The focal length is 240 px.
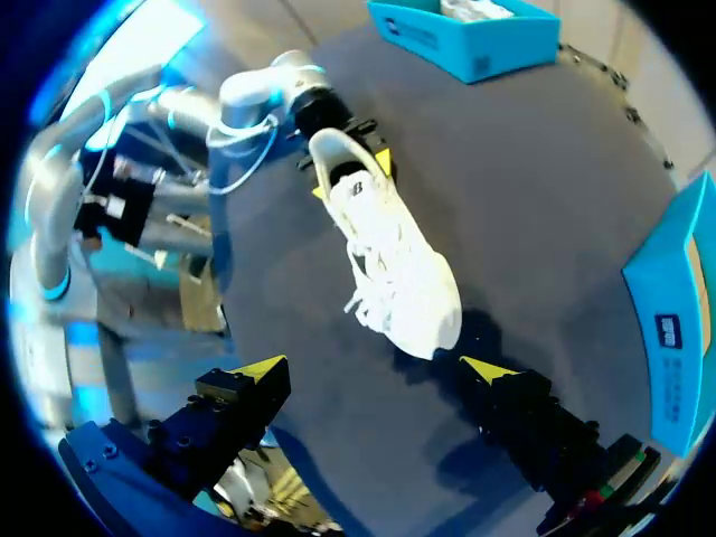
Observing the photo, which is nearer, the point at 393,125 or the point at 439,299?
the point at 439,299

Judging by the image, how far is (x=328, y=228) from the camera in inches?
13.89

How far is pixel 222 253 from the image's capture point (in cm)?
44.5

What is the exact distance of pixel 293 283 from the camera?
0.362 metres

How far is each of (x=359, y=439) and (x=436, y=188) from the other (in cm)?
38.2

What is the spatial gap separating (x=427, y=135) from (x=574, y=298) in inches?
12.56

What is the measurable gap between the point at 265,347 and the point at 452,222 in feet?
1.181

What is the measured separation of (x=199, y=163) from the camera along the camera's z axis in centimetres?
145.2

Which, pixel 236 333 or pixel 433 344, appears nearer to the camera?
pixel 433 344

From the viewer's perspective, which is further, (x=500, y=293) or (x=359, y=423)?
(x=359, y=423)

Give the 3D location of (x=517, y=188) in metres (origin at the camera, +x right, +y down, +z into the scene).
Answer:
(0.196, -0.119, 0.264)

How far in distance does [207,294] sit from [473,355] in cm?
202.5

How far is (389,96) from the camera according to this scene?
356 millimetres

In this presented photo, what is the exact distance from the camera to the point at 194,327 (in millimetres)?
1653

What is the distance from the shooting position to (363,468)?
0.281 metres

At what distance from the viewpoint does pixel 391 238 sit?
0.224m

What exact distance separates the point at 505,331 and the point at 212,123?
616 mm

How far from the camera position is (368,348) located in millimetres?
306

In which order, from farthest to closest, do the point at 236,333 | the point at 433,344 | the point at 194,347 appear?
the point at 194,347 > the point at 236,333 > the point at 433,344

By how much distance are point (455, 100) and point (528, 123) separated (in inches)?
5.24

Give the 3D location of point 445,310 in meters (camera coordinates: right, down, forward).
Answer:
(0.071, 0.035, 0.226)

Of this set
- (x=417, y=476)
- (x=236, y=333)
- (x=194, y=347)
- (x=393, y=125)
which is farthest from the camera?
(x=194, y=347)

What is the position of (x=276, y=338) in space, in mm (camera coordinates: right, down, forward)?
(-163, 106, 361)
